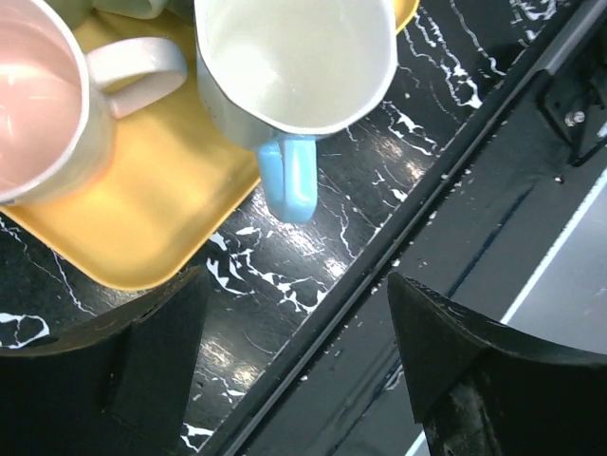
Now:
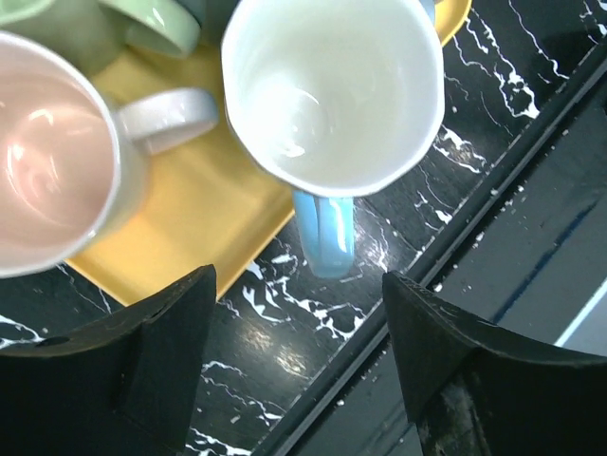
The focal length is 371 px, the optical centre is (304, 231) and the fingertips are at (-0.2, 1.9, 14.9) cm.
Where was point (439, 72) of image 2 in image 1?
[392, 34]
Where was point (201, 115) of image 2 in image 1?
[172, 65]
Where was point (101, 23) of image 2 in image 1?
out of view
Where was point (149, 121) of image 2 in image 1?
[118, 66]
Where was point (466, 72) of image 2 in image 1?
[416, 63]
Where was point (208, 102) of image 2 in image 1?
[177, 54]
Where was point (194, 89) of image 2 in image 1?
[165, 40]
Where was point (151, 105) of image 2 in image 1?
[120, 50]
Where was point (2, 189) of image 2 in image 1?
out of view
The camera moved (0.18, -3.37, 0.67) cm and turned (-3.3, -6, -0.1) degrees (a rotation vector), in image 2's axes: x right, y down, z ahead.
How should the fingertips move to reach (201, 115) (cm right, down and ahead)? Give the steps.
Match in image 1: (172, 65)
Lens distortion: small
With the camera's turn undone = (172, 65) rotated by (3.3, 6, 0.1) degrees = (212, 44)
Shift in y = 44 - 115 = -71 px
Pixels from centre = 44 - 231 = -187 px
Depth = (focal length * move down - pixels from centre * move ahead) / shift = (371 * (-3.37) - (-187) * 0.67) / (-71) = (-1250.27 - (-125.29)) / (-71) = -1124.98 / (-71) = 15.8 cm
Right of the camera = (x - centre x) * depth / focal length = (201 - 304) * 15.8 / 371 = -4.4 cm
Down from the camera = (y - centre y) * depth / focal length = (115 - 231) * 15.8 / 371 = -4.9 cm
Offset = (right, down, depth) - fingertips = (-4.4, -4.9, 15.8) - (-0.2, 1.9, 14.9) = (-4.2, -6.8, 0.9) cm
Between the fingers? no
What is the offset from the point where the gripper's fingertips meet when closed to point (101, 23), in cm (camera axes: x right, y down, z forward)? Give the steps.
Match in image 1: out of view, so can't triangulate
Depth by eye ~ 16.2 cm
Right of the camera ~ -9.0 cm
Down from the camera ~ -9.2 cm
Offset = (right, down, depth) - fingertips = (-9.0, -9.2, 16.2) - (-0.2, 1.9, 14.9) = (-8.8, -11.1, 1.3) cm
Between the fingers? no
